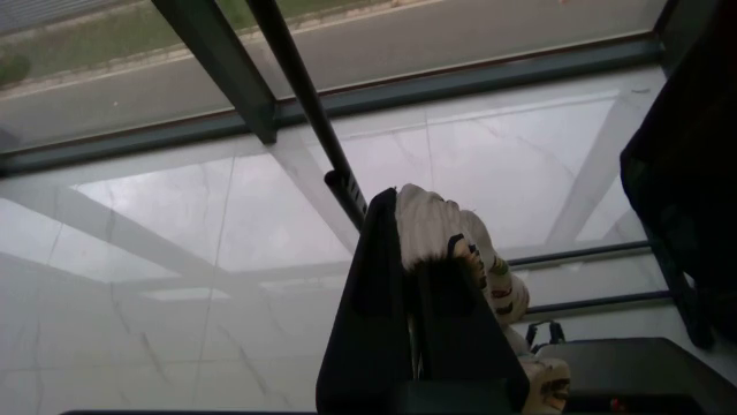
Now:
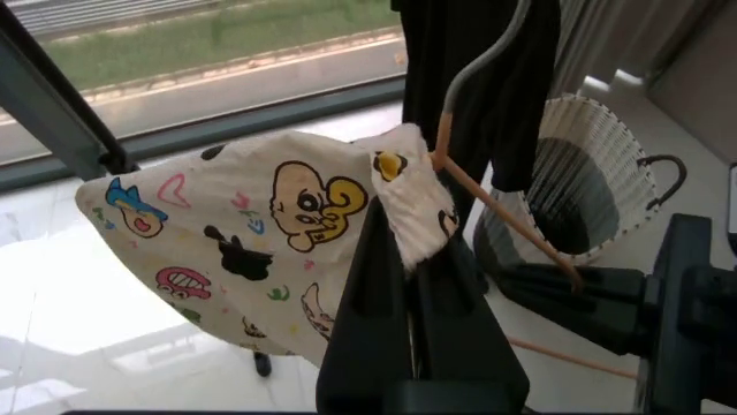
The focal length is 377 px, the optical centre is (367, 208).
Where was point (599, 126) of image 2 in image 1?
out of view
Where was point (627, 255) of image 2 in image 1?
out of view
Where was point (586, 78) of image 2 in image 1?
out of view
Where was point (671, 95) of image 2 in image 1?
out of view
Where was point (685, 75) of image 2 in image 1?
out of view
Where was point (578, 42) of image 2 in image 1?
out of view
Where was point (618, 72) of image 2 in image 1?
out of view
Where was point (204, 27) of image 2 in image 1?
out of view
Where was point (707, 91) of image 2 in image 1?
out of view
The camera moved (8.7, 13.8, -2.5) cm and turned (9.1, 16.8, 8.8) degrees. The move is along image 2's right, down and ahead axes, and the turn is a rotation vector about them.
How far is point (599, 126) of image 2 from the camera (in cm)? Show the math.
Match in image 1: out of view, so can't triangulate
Depth ≈ 103.2 cm
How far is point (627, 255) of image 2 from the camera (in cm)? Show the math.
Match in image 1: out of view, so can't triangulate
Depth ≈ 123.8 cm
